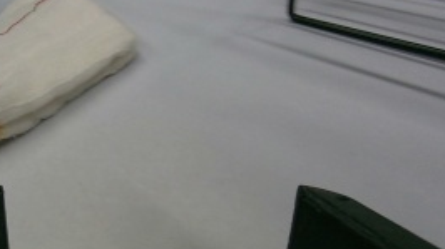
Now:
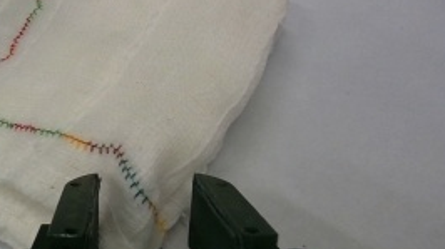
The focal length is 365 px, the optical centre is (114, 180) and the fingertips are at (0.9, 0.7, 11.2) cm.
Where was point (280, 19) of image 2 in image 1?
[117, 50]
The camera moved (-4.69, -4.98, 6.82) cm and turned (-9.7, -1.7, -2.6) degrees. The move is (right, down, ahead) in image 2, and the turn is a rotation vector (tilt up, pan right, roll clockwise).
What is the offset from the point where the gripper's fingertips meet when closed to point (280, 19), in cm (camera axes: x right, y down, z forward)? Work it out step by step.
Same point in image 1: (117, 50)
Lens distortion: small
Without the rotation = (117, 50) rotated by (9.7, 1.7, 2.6) degrees = (136, -24)
Shift in x = 136 − 280 = -144 px
Pixels from centre = 136 − 114 = 22 px
Depth = (focal length × move right − pixels from centre × move ahead) / shift = (365 × (-4.69) − 22 × 6.82) / (-144) = (-1711.85 − 150.04) / (-144) = -1861.89 / (-144) = 12.9 cm
Right of the camera = (x − centre x) × depth / focal length = (280 − 114) × 12.9 / 365 = 5.9 cm
Down from the camera = (y − centre y) × depth / focal length = (19 − 180) × 12.9 / 365 = -5.7 cm
From the fingertips = (right, down, depth) − fingertips = (5.9, -5.7, 12.9) − (0.9, 0.7, 11.2) = (5.0, -6.4, 1.7) cm
Would closing now pinch that exact spot? no
